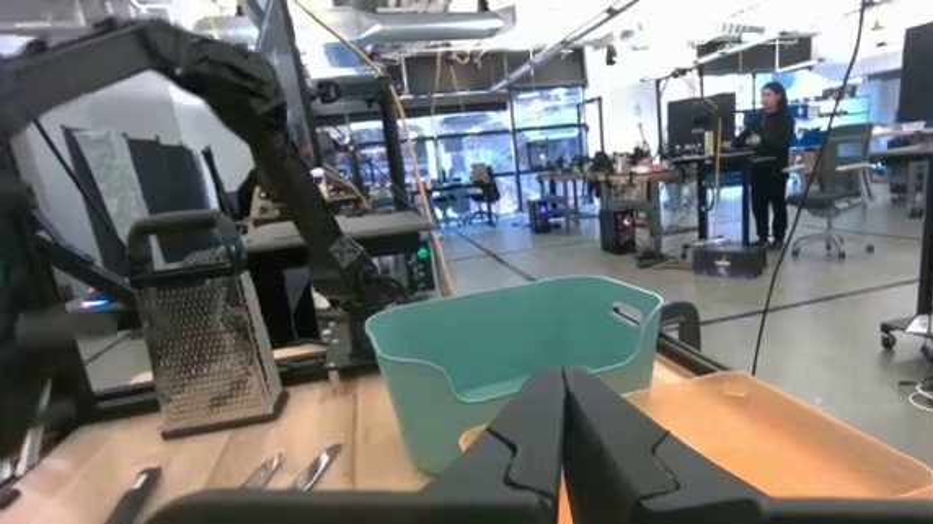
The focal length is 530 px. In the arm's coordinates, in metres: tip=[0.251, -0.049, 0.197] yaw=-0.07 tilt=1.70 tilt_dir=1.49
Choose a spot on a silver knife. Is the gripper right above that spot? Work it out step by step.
Silver knife: pixel (313, 472)
Where the gripper would land: below the image
Offset right in the image ≈ -0.218 m
Offset up in the image ≈ 0.334 m
Image right, in the arm's axes = (cos(yaw), sin(yaw)) = (cos(-0.07), sin(-0.07)) = (0.998, -0.070)
Image up, in the arm's axes = (-sin(yaw), cos(yaw)) = (0.070, 0.998)
Move = offset right * image right + offset up * image up = -0.218 * (0.998, -0.070) + 0.334 * (0.070, 0.998) = (-0.194, 0.349) m
Target = tip + move = (0.251, -0.049) + (-0.194, 0.349) = (0.057, 0.300) m
Length of the move = sqrt((-0.194)^2 + 0.349^2) = 0.399 m
Lined up (within 0.02 m)? 0.399 >= 0.02, so no
